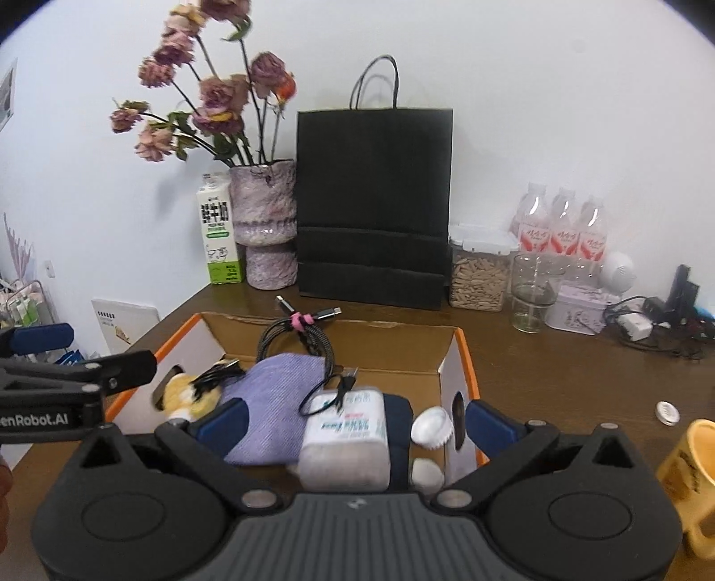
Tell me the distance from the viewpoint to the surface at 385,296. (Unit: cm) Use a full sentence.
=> The distance from the camera to the surface at 385,296 is 56.3 cm.
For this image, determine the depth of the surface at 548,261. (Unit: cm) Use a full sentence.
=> From the viewpoint of this photo, the surface at 548,261 is 49.3 cm away.
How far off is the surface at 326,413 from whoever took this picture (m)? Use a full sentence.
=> Relative to the camera, the surface at 326,413 sits at a depth of 0.256 m.
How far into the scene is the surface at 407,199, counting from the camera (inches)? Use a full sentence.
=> The camera is separated from the surface at 407,199 by 18.8 in.
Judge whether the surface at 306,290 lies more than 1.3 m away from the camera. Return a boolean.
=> false
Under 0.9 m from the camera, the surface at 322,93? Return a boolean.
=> true
